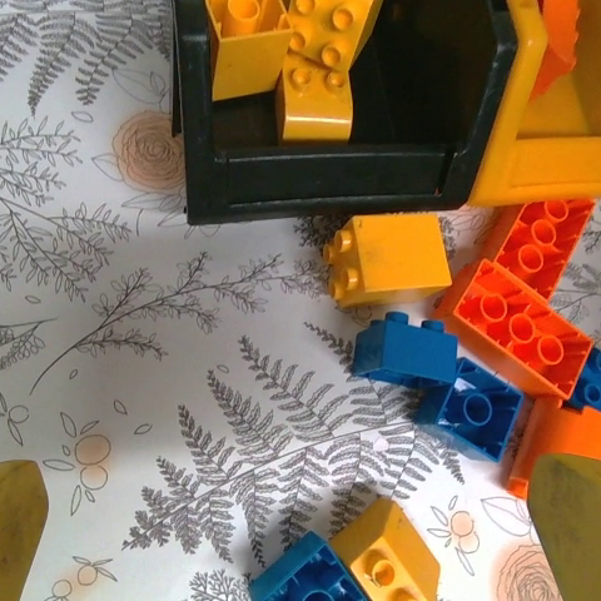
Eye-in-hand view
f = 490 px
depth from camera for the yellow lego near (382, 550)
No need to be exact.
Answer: 7 in
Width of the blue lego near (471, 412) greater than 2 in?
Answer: no
